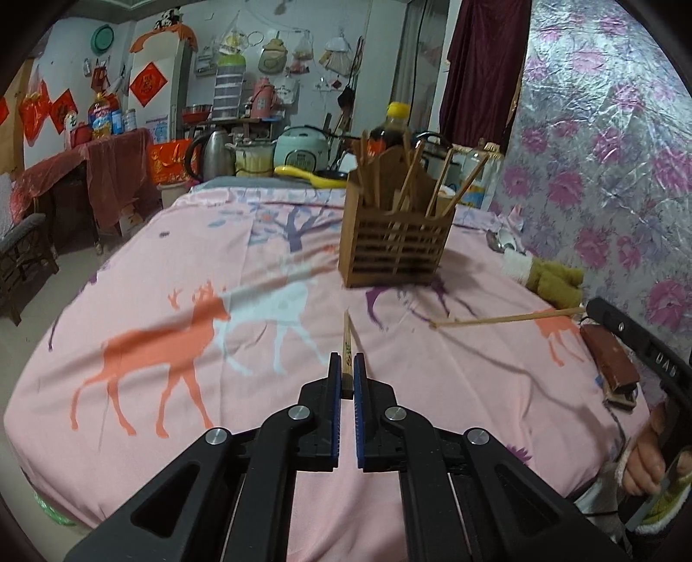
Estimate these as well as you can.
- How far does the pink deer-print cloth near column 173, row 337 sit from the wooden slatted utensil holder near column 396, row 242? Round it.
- roughly 0.30 meters
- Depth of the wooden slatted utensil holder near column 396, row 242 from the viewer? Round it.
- roughly 0.35 meters
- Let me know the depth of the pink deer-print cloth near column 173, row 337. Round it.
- roughly 0.24 meters
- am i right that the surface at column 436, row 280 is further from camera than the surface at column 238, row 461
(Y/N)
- Y
